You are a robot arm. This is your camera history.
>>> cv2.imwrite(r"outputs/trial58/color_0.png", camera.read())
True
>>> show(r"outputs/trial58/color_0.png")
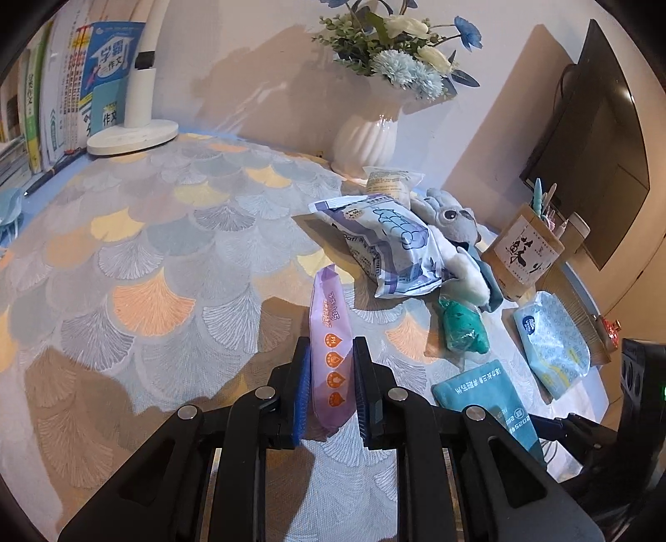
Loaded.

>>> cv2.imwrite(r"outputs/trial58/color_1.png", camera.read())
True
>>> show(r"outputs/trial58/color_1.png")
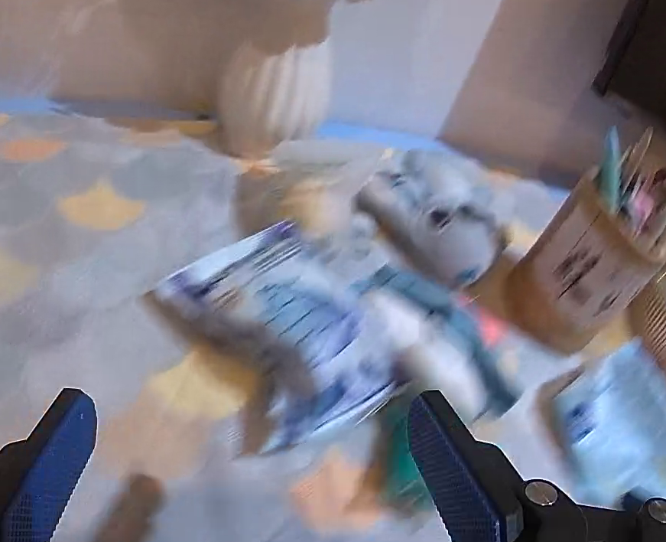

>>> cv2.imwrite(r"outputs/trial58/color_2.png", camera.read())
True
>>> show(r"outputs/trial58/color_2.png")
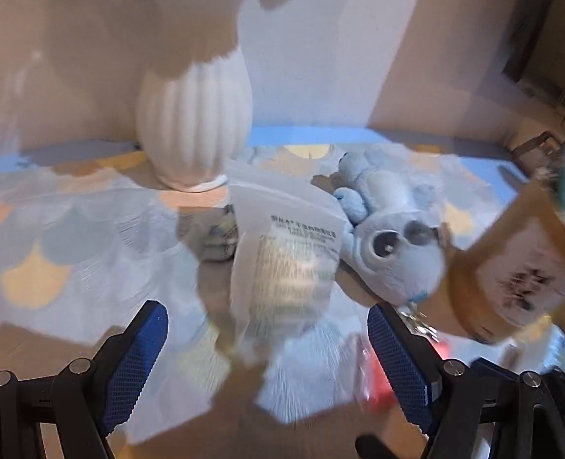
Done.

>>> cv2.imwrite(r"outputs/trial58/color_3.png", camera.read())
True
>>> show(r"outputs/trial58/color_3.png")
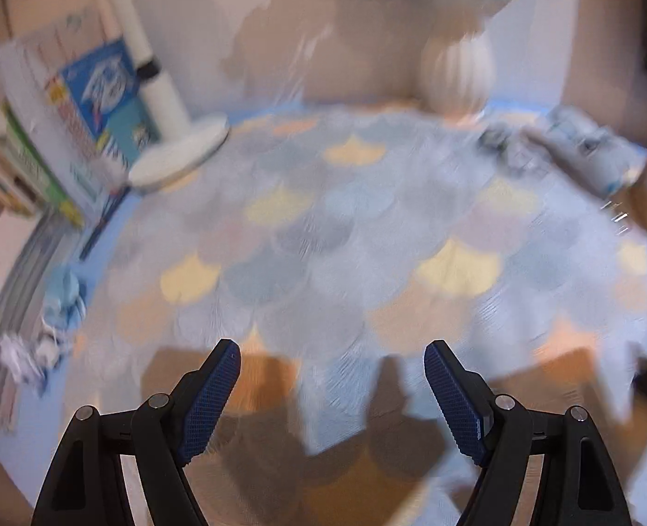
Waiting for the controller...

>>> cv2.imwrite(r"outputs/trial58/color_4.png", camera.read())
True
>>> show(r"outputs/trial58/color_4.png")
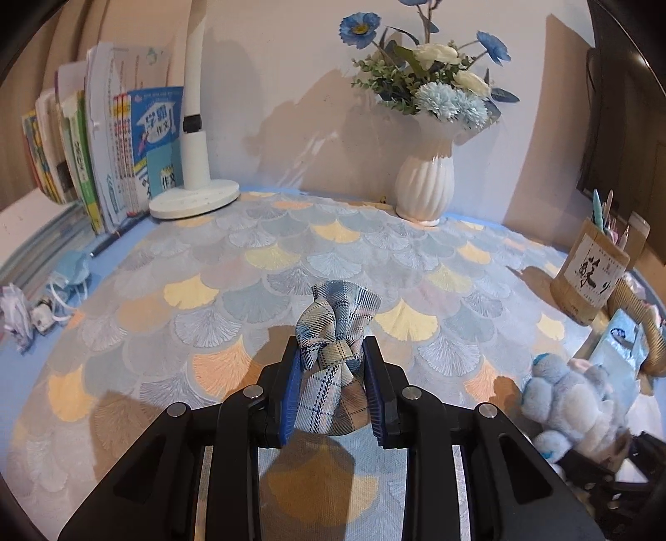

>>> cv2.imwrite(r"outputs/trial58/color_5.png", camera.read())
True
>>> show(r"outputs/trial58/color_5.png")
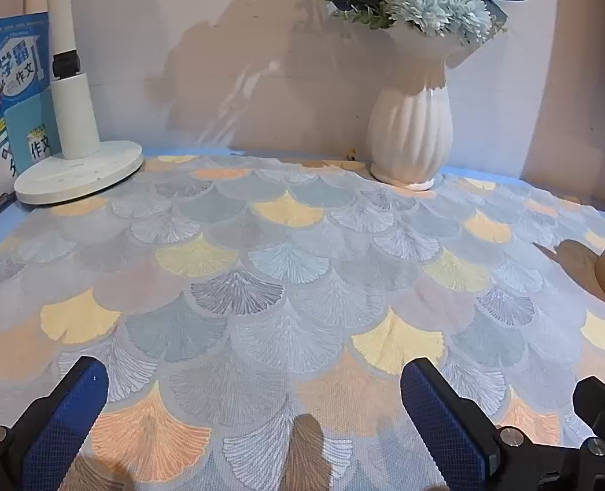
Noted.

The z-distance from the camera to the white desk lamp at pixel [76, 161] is 336 millimeters.
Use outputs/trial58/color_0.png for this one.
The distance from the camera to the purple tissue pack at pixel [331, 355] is 113 millimeters.
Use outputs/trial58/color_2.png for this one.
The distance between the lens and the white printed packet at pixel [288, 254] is 151 millimeters.
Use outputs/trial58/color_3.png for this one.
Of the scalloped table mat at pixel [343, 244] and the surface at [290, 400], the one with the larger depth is the scalloped table mat at pixel [343, 244].
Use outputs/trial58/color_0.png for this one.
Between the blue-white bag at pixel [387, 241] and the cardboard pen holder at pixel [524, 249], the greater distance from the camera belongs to the cardboard pen holder.
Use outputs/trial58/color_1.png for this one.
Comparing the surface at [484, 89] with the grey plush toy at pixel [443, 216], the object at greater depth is the surface at [484, 89].
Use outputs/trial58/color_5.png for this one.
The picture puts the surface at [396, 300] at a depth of 218 millimeters.
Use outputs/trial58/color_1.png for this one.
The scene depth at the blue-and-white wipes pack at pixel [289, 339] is 213 millimeters.
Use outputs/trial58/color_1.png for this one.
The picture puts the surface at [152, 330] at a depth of 245 millimeters.
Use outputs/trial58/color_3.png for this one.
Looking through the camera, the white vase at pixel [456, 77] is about 227 millimeters away.
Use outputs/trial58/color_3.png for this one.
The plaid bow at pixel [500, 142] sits 219 millimeters from the camera.
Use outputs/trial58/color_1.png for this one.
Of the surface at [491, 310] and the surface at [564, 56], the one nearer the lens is the surface at [491, 310].
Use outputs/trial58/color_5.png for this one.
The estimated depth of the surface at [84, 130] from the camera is 337 millimeters.
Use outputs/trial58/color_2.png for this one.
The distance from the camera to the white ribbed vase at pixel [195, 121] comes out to 181 millimeters.
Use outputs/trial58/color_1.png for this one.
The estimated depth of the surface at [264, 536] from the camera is 193 millimeters.
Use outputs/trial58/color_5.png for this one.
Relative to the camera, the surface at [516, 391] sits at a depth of 165 millimeters.
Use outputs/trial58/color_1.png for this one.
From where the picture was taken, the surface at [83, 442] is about 97 millimeters away.
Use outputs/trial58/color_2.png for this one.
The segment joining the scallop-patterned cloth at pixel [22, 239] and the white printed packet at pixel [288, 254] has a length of 198 millimeters.
